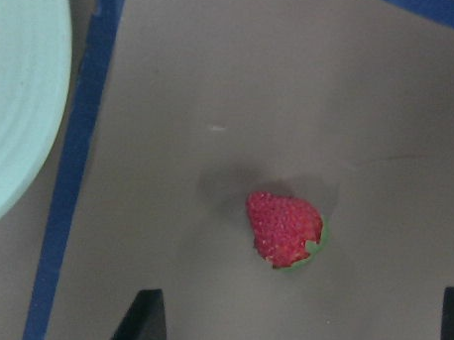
Q1. Before I pick it up, is the strawberry at x=287, y=226 wider than 2 centimeters?
A1. yes

Q2. please estimate depth for the strawberry at x=287, y=226
(Unit: centimeters)
A2. 19.4 centimeters

Q3. depth of the plate at x=6, y=0
(Unit: centimeters)
A3. 15.2 centimeters

